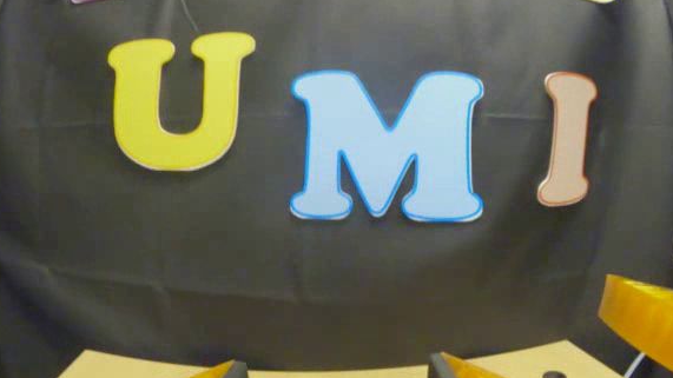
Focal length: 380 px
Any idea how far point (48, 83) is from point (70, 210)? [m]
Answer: 0.375
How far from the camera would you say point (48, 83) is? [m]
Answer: 0.703
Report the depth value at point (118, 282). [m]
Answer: 0.751
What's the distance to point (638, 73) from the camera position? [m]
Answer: 0.714
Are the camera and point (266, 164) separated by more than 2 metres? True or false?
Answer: False.
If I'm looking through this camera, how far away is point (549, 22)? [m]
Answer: 0.714
